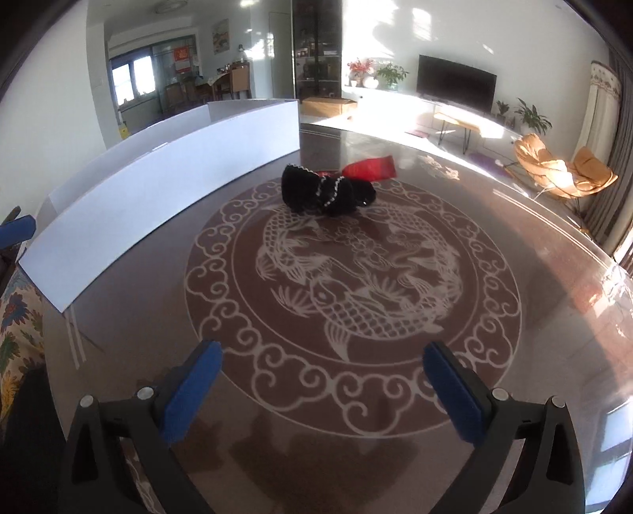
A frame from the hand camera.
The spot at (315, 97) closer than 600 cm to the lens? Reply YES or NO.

YES

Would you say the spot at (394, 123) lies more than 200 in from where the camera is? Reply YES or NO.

NO

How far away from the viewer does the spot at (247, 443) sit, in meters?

0.117 m

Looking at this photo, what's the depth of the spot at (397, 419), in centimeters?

12.7 cm

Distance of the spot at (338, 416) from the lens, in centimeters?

13.1 cm

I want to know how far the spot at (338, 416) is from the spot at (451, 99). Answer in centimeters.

296.6 cm

